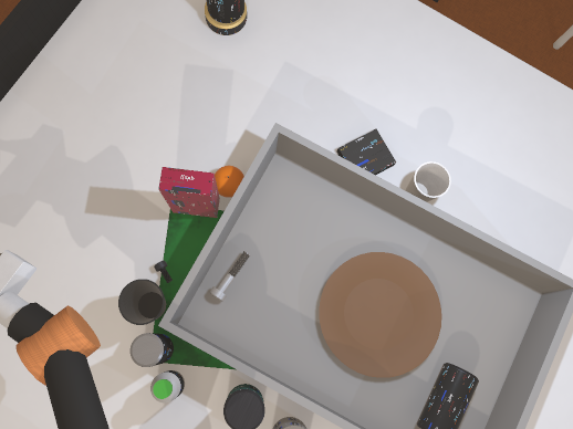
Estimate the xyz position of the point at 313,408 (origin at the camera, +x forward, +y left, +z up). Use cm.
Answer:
(97.1, -4.3, -31.0)

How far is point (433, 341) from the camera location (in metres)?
1.101

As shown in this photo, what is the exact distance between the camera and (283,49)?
4.018 feet

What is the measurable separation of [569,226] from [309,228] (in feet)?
1.674

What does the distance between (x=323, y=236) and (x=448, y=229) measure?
0.753 ft

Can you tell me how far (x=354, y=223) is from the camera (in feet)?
3.792

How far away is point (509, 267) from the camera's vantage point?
1103 millimetres

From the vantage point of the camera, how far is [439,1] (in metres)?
2.281

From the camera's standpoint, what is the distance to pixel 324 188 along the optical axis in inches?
45.93

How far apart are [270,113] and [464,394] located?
62.8 cm

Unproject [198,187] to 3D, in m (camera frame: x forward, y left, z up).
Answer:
(0.969, 0.141, 0.044)

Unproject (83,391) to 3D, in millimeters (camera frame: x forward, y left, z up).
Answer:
(809, 270, -236)

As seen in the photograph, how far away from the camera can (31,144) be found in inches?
45.49

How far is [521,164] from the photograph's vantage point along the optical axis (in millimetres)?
1203

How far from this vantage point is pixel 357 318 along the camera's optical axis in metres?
1.116

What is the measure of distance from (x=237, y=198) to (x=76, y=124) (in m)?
0.380

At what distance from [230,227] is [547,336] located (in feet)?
1.911

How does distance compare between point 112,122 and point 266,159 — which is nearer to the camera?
point 266,159

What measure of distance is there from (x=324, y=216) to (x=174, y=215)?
286 mm
